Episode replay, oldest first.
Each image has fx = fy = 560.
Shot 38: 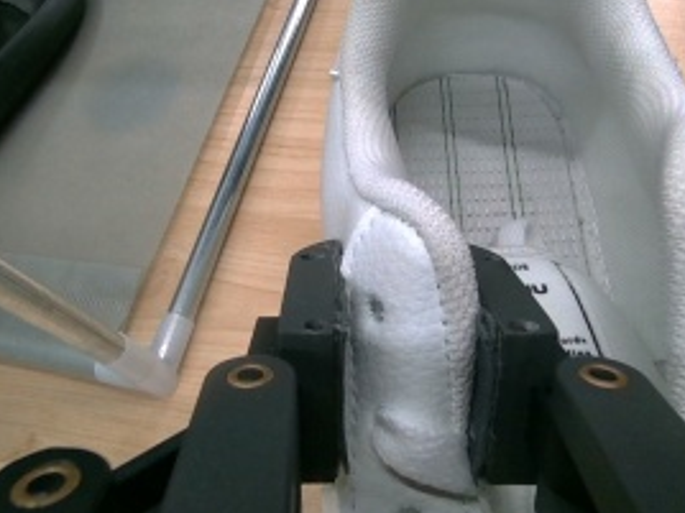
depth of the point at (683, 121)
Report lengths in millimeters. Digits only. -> 116
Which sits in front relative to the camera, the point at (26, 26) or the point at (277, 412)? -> point at (277, 412)
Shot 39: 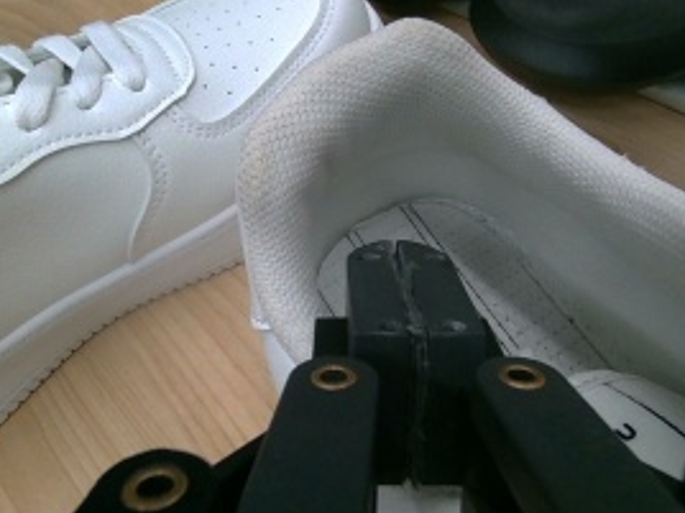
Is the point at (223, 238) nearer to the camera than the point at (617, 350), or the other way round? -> point at (617, 350)
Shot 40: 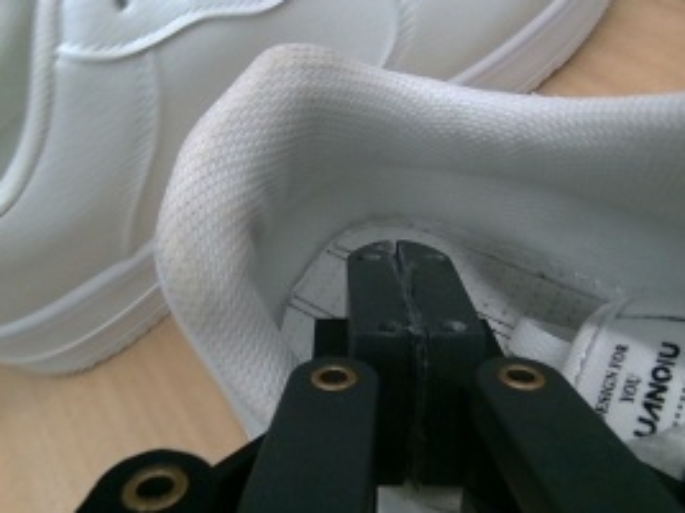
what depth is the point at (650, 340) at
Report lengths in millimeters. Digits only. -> 117
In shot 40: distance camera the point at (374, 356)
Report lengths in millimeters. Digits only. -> 80
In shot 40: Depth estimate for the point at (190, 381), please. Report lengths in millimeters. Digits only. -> 188
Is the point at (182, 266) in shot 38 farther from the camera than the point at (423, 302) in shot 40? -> Yes
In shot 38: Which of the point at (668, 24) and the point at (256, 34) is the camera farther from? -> point at (256, 34)
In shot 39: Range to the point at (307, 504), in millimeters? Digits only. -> 52
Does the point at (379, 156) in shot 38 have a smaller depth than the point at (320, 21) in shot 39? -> Yes
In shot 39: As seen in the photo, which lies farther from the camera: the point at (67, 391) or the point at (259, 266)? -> point at (67, 391)
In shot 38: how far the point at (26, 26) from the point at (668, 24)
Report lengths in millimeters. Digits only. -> 305
